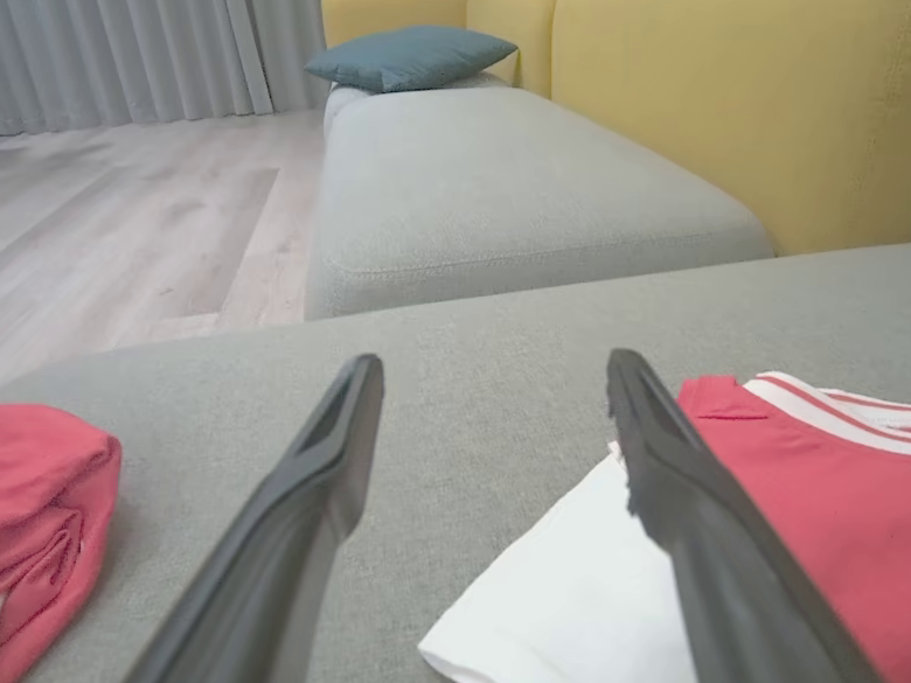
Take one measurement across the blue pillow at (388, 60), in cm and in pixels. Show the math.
True size ≈ 65.6 cm
Edge pixels: (305, 68), (516, 49)
Size in pixels = √((516 - 305)² + (68 - 49)²) = 212 px
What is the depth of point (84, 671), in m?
0.203
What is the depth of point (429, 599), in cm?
22.0
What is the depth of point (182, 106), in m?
3.315
